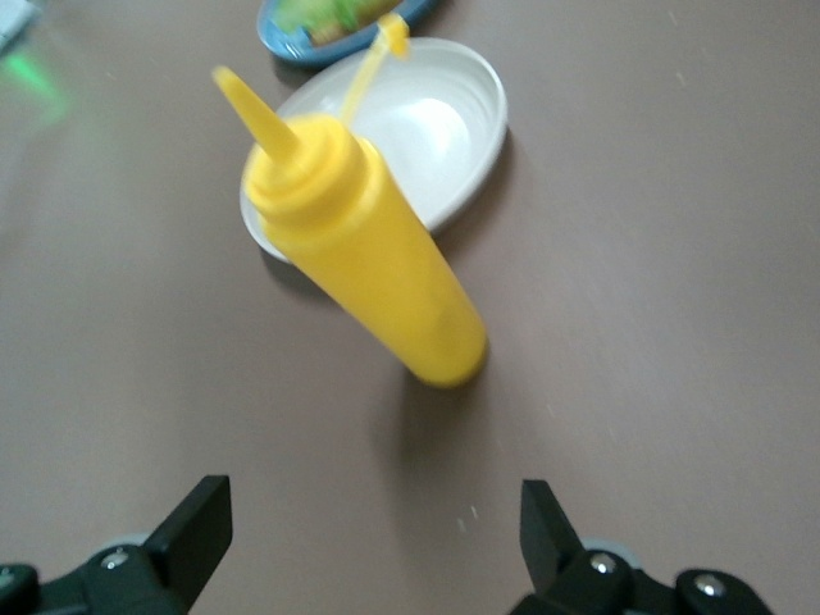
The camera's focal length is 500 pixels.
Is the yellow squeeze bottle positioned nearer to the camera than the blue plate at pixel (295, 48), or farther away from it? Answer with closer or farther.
Closer.
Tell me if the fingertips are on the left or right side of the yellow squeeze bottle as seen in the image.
Right.
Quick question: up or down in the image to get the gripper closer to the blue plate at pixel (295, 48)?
Up.
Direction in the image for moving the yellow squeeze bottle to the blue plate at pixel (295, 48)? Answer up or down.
Up.
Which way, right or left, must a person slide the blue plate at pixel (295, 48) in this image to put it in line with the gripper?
Right.
